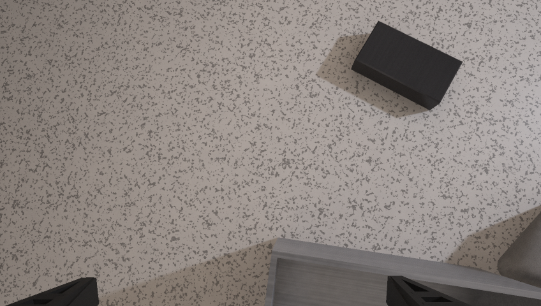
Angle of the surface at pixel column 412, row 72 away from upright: 90°
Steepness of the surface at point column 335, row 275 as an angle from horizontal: 0°
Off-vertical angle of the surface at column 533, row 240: 0°
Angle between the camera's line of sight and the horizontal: 79°
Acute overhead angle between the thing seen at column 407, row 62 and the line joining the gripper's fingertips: 32°
